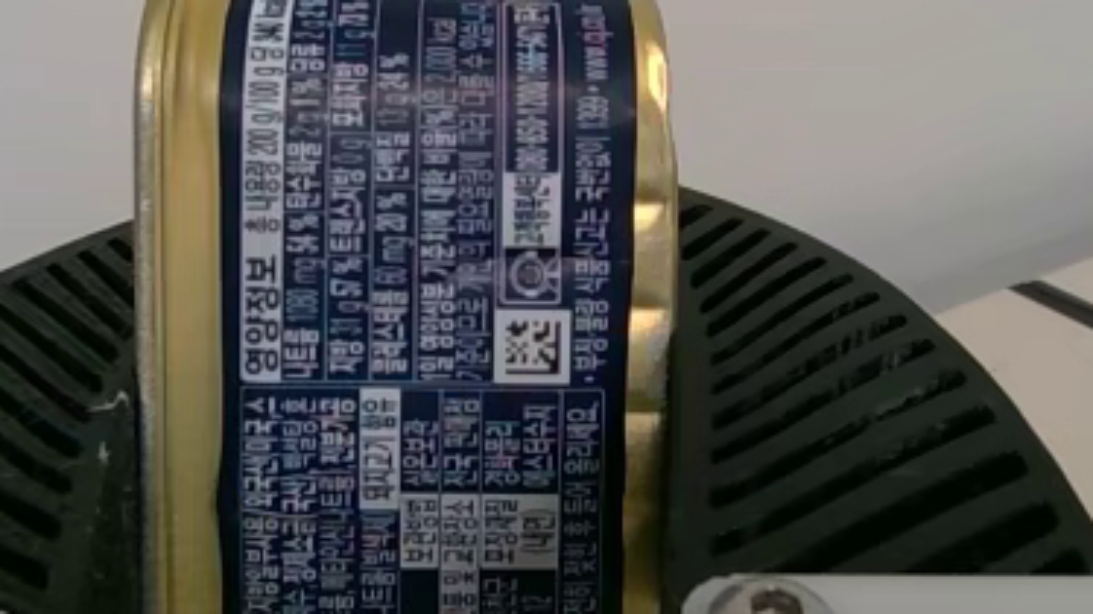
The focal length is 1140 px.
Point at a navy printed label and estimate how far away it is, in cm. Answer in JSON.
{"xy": [425, 144], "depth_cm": 9.8}
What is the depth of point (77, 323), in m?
0.104
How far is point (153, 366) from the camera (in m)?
0.097
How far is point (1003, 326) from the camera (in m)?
0.460
